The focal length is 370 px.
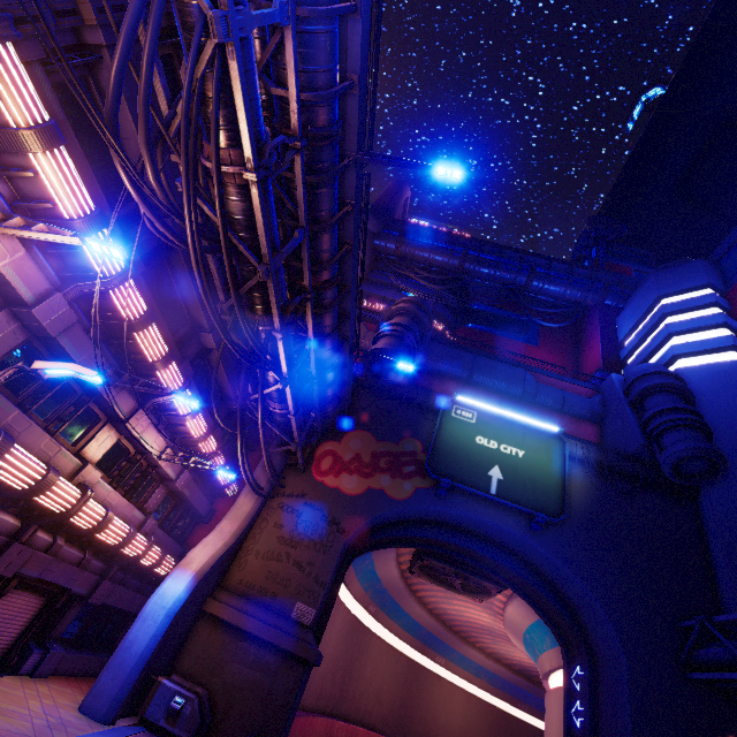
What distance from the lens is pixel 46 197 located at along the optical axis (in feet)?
26.7

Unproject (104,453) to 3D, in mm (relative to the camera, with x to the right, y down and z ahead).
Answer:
(-9139, 2927, 12742)

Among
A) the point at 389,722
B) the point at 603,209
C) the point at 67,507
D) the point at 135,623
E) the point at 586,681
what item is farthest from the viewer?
the point at 603,209

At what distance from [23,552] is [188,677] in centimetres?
848

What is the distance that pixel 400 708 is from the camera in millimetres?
35969

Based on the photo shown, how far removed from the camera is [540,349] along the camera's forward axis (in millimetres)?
43000

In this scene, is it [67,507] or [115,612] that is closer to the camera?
[67,507]

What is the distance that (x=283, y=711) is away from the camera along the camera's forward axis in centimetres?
1395

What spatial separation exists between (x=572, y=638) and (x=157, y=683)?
19.7m

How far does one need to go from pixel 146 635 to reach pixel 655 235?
7739cm

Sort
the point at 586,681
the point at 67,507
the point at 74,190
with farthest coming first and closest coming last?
1. the point at 586,681
2. the point at 67,507
3. the point at 74,190

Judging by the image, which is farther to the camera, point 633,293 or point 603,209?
point 603,209

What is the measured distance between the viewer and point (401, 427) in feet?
74.7

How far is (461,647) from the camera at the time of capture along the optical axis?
41.0 meters

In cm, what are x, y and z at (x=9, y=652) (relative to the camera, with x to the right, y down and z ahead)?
(-1124, 889, 1155)

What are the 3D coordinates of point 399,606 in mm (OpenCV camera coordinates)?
(2862, 22304, 34562)

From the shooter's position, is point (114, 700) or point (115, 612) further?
point (115, 612)

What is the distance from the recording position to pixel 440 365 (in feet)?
93.0

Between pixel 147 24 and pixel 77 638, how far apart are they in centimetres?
1977

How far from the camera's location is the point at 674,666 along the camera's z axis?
16.0 meters

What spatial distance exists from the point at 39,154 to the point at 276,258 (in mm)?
5183

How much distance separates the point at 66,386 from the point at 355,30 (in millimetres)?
12581

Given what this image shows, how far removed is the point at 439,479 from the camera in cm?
2012
